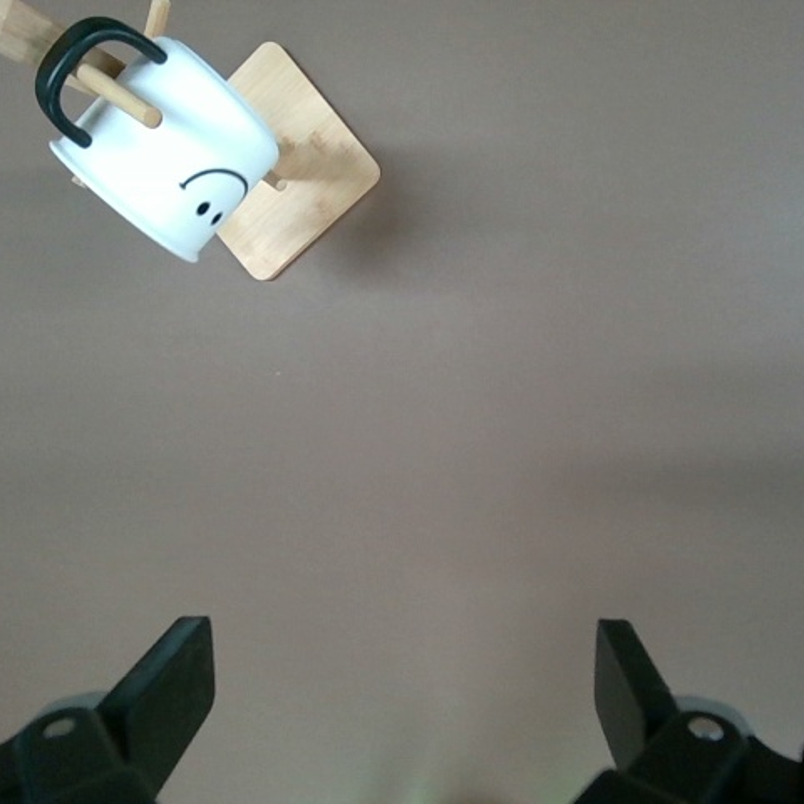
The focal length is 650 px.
required vertical gripper shift to the black handle at column 89, row 32, wrist frame = up 22.3 centimeters
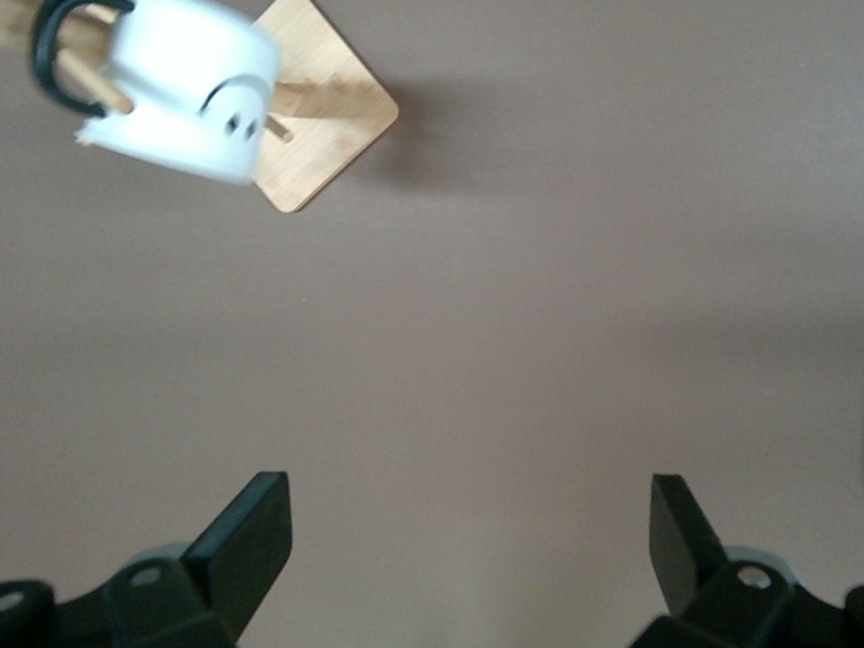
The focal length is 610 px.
required vertical gripper shift to the black loop handle at column 54, row 10, wrist frame = up 18.0 centimeters
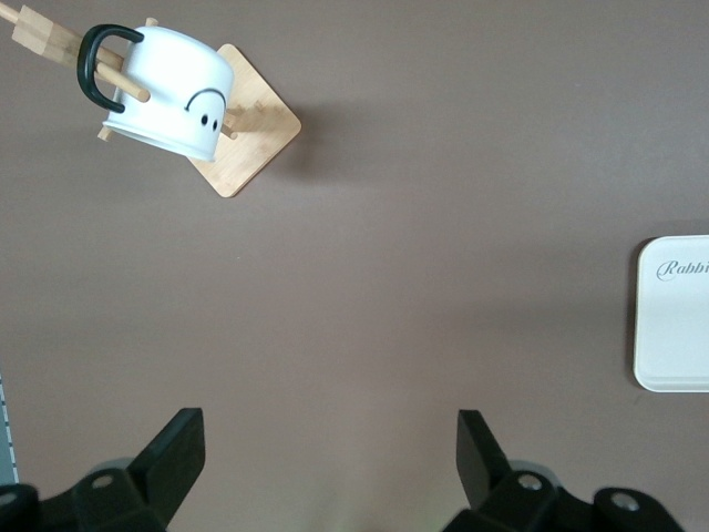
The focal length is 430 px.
required vertical gripper shift to the black loop handle at column 92, row 41, wrist frame = up 21.7 centimeters
